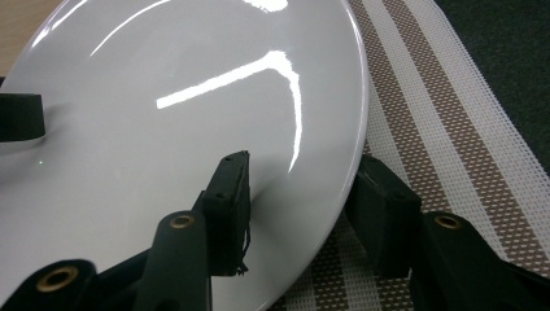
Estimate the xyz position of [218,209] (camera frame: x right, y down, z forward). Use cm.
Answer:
(-1.4, 1.3, 7.0)

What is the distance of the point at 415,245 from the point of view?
0.225 feet

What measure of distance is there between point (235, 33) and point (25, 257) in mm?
144

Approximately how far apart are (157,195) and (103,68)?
10.8 cm

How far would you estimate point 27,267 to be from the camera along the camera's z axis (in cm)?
11.5

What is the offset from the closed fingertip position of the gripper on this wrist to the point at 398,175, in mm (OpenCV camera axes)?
(44, 2, 7)

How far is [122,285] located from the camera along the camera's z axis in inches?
2.46

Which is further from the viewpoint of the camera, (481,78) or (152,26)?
(152,26)

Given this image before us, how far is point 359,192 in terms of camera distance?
8.1 cm

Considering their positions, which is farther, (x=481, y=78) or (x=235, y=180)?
(x=481, y=78)

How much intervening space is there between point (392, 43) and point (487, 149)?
0.250ft

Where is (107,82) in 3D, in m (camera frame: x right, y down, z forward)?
(-0.103, -0.045, 0.172)

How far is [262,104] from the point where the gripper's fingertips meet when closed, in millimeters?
33

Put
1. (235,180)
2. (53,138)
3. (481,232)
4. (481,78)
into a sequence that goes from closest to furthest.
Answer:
1. (235,180)
2. (481,232)
3. (481,78)
4. (53,138)

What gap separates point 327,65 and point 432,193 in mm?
66

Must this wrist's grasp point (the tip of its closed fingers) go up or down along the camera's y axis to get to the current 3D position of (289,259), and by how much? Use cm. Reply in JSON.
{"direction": "down", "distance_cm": 2.3}

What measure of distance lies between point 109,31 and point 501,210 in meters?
0.230

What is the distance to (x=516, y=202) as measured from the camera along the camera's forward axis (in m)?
0.104

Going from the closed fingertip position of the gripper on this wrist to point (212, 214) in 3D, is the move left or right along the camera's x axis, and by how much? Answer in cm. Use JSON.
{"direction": "left", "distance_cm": 2.4}

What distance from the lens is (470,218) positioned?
0.105 m

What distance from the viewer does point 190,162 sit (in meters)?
0.124

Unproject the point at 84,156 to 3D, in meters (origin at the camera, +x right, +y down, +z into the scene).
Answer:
(-0.102, 0.001, 0.151)

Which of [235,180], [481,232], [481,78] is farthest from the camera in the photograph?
[481,78]

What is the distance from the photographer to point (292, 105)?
0.111 m

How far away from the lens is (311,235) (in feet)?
0.269

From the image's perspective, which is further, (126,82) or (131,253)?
(126,82)

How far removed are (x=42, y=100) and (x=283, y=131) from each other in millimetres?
156
